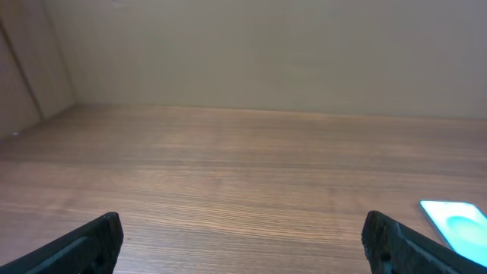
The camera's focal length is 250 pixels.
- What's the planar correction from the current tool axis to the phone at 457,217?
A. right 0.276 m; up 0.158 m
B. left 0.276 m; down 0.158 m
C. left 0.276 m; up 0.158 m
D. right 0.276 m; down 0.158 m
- D. right 0.276 m; down 0.158 m
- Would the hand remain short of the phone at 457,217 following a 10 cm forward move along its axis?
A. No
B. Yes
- B. Yes
